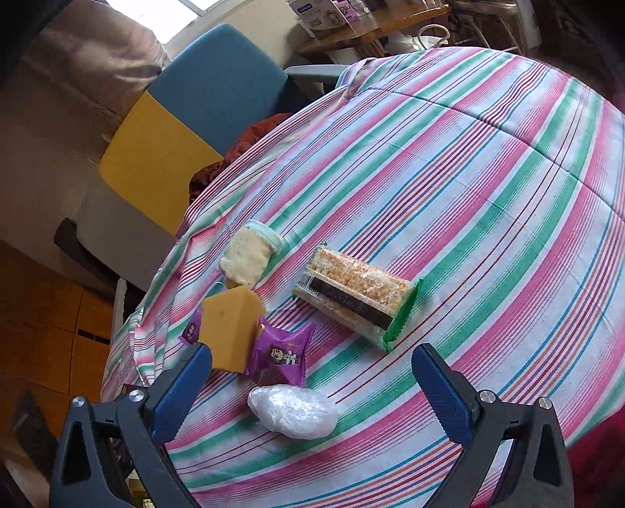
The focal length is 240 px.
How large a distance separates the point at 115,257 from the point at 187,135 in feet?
2.112

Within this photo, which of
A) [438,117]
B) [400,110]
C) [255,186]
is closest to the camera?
[438,117]

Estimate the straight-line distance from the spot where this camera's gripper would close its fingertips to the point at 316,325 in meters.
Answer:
0.078

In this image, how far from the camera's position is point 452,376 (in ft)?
0.252

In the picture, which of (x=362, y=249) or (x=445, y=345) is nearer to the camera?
(x=445, y=345)

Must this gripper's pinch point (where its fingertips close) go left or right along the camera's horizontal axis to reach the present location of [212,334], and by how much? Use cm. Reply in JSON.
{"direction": "left", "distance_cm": 9.2}

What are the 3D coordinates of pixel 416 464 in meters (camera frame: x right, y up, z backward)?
(0.073, -0.130, -0.113)

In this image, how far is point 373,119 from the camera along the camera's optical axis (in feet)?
0.887

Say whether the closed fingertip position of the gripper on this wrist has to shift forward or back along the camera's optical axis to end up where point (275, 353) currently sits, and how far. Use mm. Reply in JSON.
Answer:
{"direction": "forward", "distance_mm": 52}

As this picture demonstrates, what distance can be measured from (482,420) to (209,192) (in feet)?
1.455

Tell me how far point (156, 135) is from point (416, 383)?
959mm

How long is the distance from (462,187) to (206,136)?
0.814m

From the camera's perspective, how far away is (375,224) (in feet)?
0.694

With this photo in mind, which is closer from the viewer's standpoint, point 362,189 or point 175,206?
point 362,189

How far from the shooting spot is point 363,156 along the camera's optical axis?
25.4 centimetres

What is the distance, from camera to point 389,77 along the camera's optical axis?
0.970 ft

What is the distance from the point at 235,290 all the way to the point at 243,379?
95mm

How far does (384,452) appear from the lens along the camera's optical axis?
130mm

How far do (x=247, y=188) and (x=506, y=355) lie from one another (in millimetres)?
404

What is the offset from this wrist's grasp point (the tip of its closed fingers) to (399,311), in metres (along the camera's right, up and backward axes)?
(0.060, 0.010, -0.026)

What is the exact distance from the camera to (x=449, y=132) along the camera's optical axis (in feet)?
0.642

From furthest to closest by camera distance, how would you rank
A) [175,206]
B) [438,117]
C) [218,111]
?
1. [175,206]
2. [218,111]
3. [438,117]

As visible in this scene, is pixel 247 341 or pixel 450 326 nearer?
pixel 450 326

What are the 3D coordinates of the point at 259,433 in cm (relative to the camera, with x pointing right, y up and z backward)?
(-4.9, -15.4, -19.0)

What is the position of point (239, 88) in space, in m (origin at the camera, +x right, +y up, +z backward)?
(-0.240, 0.624, -0.607)

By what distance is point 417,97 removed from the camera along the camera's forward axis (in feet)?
0.795

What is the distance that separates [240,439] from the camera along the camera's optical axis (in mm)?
198
